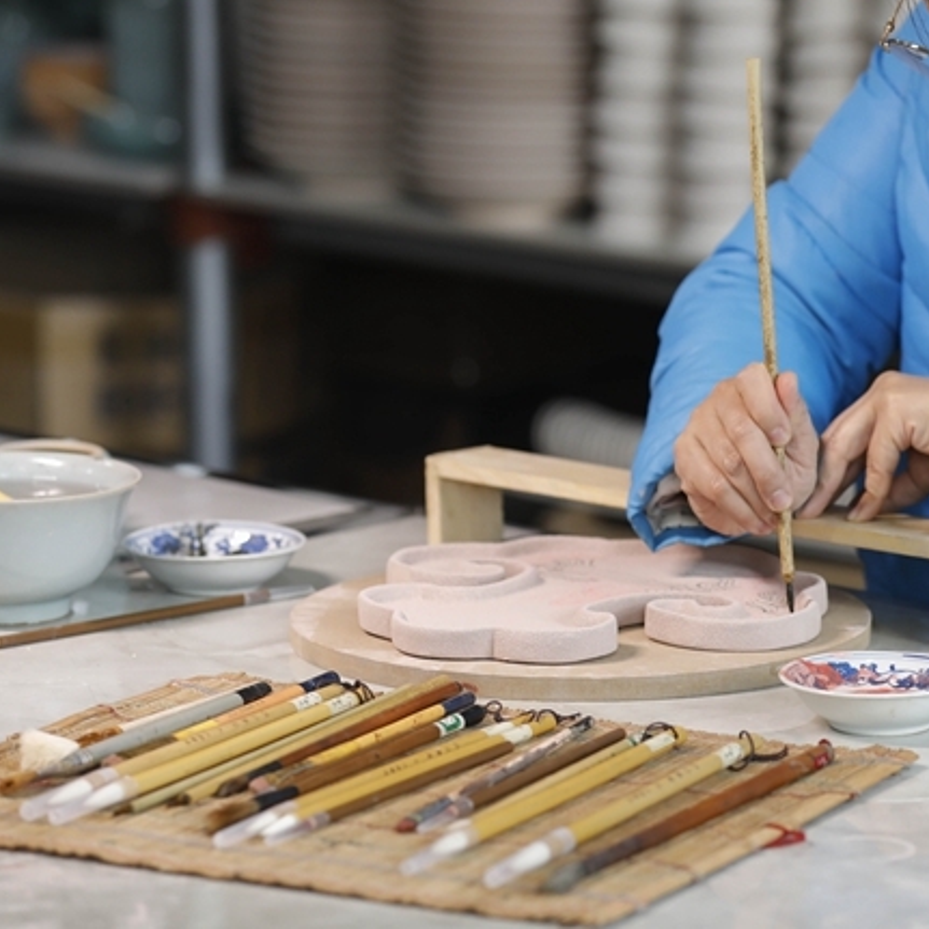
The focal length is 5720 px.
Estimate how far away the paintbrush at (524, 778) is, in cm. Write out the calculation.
Opposite edges: (403, 833), (617, 726)
Physical span across the view ≈ 11.3 cm
Span in the image = √((617 - 403)² + (833 - 726)²) = 239 px
Distance from the camera = focal length · physical span / span in the image = 5720 · 11.3 / 239 = 270.4 cm
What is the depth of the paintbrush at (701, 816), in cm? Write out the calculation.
Opposite edges: (540, 891), (833, 748)
Physical span across the view ≈ 15.2 cm
Span in the image = √((833 - 540)² + (891 - 748)²) = 326 px
Distance from the camera = focal length · physical span / span in the image = 5720 · 15.2 / 326 = 266.7 cm
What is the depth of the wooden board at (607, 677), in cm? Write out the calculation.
Opposite edges: (288, 626), (868, 644)
Physical span across the view ≈ 29.3 cm
Span in the image = √((868 - 288)² + (644 - 626)²) = 580 px
Distance from the camera = focal length · physical span / span in the image = 5720 · 29.3 / 580 = 289.0 cm
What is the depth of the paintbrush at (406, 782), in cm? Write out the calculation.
Opposite edges: (259, 833), (557, 714)
Physical span across the view ≈ 15.2 cm
Span in the image = √((557 - 259)² + (833 - 714)²) = 321 px
Distance from the camera = focal length · physical span / span in the image = 5720 · 15.2 / 321 = 270.9 cm
